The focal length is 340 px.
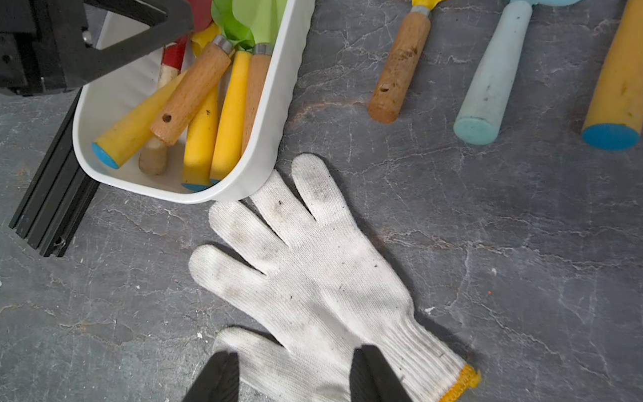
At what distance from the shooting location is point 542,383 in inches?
8.64

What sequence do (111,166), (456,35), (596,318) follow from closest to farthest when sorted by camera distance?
1. (596,318)
2. (111,166)
3. (456,35)

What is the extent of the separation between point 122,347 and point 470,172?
0.310 m

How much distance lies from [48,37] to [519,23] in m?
0.279

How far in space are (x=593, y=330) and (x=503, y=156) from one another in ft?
0.362

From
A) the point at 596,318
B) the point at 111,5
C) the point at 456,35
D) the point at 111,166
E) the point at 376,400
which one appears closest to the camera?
the point at 376,400

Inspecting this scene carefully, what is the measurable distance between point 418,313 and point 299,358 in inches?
3.46

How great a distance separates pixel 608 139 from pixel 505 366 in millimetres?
142

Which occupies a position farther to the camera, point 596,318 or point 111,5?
point 596,318

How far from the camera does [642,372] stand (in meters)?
0.211

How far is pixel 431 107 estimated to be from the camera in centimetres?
25.9

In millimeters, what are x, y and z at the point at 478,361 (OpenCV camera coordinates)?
(99, 94, 228)

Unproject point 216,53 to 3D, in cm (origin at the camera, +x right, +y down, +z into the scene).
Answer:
(-8.1, -10.6, 24.7)

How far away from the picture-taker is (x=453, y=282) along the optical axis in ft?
0.779

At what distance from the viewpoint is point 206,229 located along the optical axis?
0.283m

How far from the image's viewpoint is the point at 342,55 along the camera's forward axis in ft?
0.923

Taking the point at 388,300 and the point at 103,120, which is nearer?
the point at 388,300

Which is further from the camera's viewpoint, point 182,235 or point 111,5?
point 182,235

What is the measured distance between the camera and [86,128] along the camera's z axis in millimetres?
255

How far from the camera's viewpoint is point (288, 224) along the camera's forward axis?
259 millimetres

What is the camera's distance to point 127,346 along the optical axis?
0.280 metres

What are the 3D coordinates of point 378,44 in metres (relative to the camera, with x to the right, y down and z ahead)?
(0.045, -0.121, 0.276)

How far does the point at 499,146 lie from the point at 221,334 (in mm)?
240
